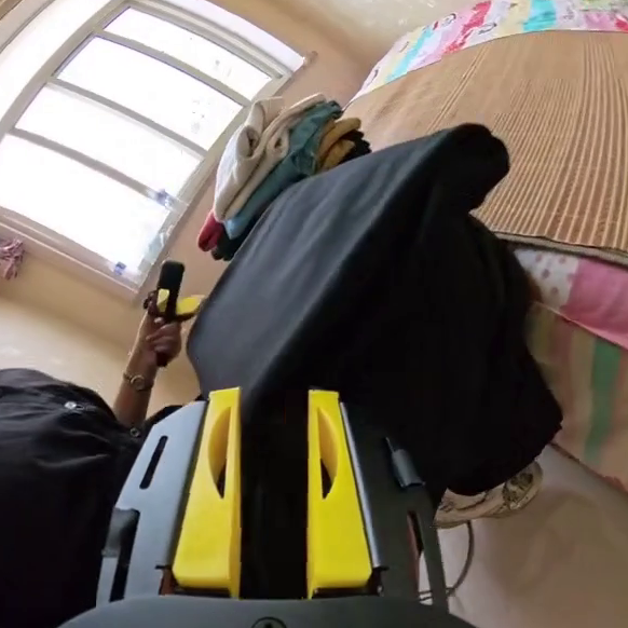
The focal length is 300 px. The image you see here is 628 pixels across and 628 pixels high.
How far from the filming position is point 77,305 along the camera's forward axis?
131.9 centimetres

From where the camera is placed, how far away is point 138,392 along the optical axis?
1.624 ft

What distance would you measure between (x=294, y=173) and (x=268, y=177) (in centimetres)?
6.2

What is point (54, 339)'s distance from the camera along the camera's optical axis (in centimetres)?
105.1

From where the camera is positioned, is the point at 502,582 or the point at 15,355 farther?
the point at 15,355

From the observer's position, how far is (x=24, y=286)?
1.155 meters

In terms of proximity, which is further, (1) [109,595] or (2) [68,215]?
(2) [68,215]

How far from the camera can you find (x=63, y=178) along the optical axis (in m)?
1.328

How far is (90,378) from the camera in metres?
0.970

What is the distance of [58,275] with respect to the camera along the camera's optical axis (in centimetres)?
126.0

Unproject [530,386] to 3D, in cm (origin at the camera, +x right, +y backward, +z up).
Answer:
(26.3, -31.1, -6.8)

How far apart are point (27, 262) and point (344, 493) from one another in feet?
6.162

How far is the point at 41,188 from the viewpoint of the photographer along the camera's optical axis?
4.176 feet

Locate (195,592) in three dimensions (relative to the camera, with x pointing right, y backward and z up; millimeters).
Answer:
(-24, -41, -57)

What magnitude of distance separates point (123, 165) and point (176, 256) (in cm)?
67.1

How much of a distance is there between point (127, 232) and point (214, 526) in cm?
187.5

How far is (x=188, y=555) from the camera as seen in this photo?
4.7 cm

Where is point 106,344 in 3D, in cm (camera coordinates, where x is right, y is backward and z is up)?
(-107.2, -133.6, -10.5)

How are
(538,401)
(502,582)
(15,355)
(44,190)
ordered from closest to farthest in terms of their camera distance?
(538,401)
(502,582)
(15,355)
(44,190)

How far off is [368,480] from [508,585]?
2.733ft

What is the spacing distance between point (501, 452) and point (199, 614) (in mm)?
399

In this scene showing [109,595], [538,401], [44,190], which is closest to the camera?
[109,595]
